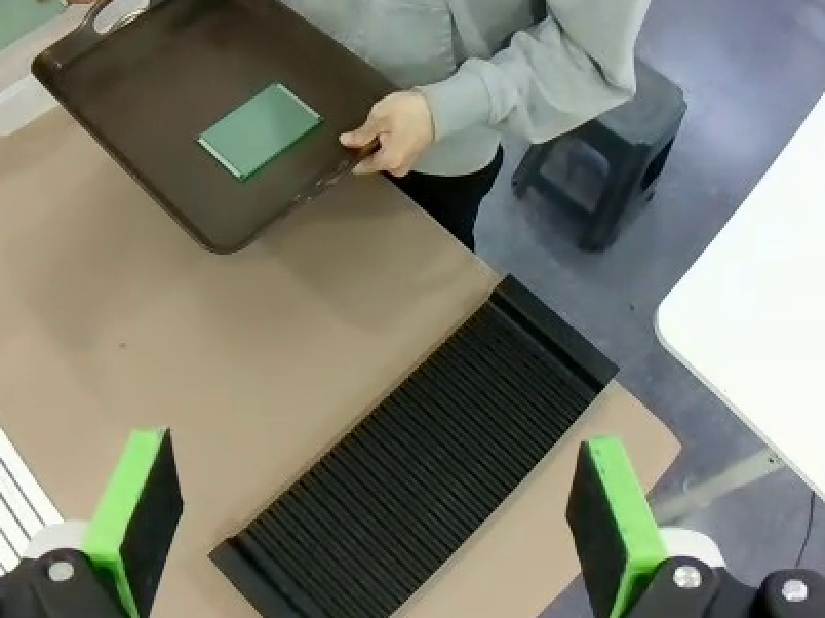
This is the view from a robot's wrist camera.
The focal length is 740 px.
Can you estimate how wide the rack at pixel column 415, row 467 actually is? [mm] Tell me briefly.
For the rack at pixel column 415, row 467, the width is 176mm.

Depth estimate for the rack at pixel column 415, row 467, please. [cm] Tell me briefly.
The camera is separated from the rack at pixel column 415, row 467 by 80cm.

